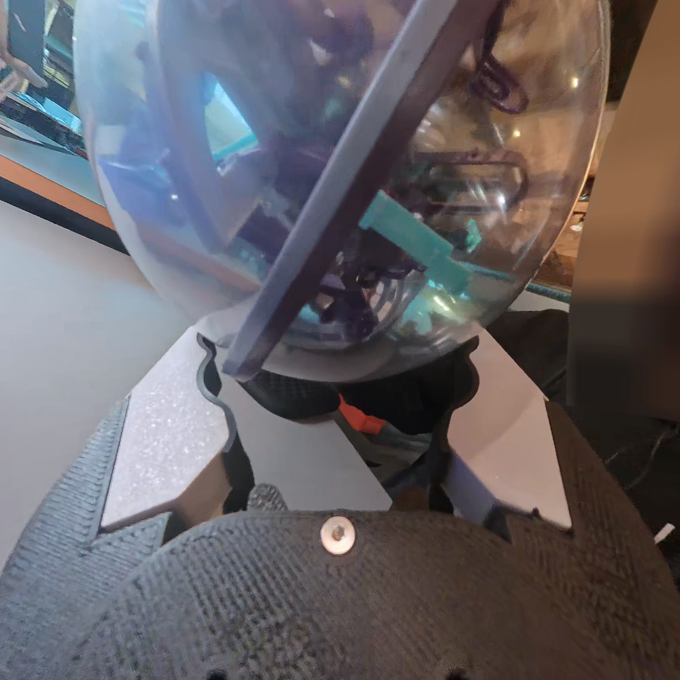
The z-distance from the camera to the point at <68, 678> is four centimetres.
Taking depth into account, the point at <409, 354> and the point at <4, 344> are thirty centimetres apart.
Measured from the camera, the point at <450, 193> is seven centimetres away.
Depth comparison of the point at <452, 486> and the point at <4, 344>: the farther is the point at <4, 344>.
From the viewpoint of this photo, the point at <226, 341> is nine centimetres away.
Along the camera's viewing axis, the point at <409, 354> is eight centimetres out.
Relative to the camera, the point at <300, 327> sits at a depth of eight centimetres.
